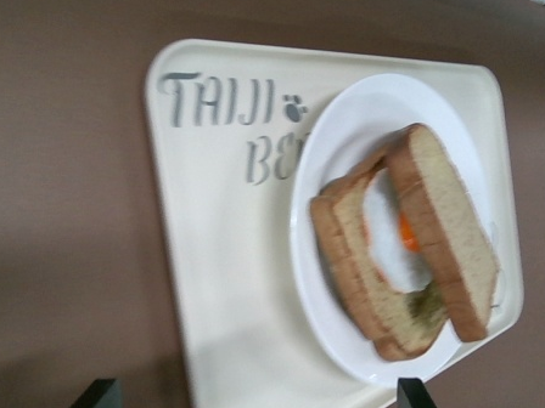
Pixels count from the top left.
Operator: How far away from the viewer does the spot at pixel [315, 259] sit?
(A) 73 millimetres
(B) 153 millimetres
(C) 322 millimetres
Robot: C
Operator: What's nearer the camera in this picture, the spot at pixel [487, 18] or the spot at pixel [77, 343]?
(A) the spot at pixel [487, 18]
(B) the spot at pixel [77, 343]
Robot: B
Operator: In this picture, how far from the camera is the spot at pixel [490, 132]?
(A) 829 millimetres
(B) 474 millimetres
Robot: B
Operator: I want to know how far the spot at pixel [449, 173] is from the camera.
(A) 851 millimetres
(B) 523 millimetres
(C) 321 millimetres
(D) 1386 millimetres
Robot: C
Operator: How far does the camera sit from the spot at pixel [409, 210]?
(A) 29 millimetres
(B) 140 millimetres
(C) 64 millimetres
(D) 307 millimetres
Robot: D
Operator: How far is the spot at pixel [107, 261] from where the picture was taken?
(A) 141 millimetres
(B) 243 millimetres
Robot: B
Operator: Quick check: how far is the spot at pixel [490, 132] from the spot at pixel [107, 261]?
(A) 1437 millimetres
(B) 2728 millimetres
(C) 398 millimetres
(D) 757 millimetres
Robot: C
